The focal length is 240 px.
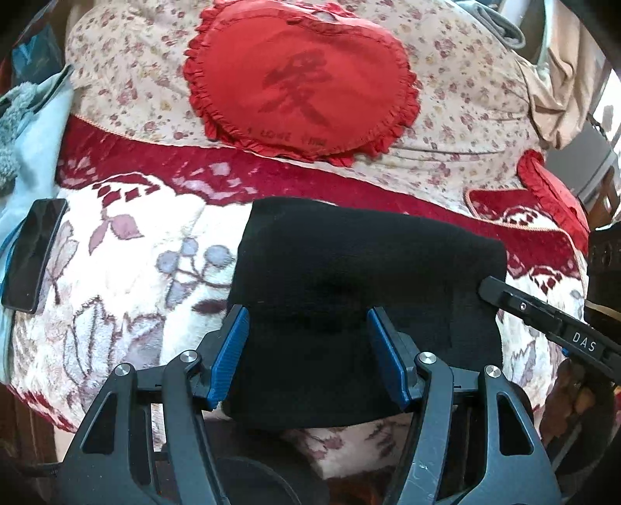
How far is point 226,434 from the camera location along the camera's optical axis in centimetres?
13.9

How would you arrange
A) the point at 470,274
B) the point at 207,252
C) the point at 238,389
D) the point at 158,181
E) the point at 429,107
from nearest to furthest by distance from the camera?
the point at 238,389 → the point at 470,274 → the point at 207,252 → the point at 158,181 → the point at 429,107

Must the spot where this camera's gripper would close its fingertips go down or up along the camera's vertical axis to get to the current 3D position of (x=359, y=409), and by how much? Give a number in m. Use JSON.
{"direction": "down", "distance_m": 0.056}

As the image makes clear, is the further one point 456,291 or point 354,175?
point 354,175

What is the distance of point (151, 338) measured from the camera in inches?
5.95

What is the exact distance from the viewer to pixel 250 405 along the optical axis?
0.118 m

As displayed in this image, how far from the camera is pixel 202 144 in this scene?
381 millimetres

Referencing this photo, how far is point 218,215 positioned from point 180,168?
4.42 inches

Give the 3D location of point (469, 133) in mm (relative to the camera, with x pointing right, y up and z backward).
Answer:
(429, 321, -467)

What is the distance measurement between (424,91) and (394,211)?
1.275 feet

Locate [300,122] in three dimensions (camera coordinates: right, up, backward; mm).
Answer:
(-11, 213, -344)

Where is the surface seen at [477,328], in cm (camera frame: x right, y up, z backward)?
(12.4, -5.4, -13.7)

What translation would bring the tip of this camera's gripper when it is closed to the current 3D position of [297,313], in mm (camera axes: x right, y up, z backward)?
(-5, 0, -8)

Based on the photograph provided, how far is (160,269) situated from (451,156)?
0.628m

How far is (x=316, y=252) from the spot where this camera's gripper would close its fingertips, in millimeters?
38

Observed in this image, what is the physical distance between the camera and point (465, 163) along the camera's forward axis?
0.494 m

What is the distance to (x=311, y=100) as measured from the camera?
319 mm

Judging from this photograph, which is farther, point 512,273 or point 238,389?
point 512,273

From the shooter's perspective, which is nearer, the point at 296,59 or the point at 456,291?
the point at 456,291

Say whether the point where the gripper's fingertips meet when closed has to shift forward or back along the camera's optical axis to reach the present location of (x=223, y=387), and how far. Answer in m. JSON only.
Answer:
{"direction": "back", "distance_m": 0.057}

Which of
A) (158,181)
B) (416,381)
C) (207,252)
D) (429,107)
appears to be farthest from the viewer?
(429,107)

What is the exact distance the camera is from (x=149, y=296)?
0.166m

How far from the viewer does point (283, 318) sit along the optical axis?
0.452 feet

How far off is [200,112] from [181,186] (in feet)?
0.762

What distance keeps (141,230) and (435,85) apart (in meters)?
0.674

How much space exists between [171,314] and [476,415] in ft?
0.671

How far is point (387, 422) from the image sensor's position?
0.175 metres
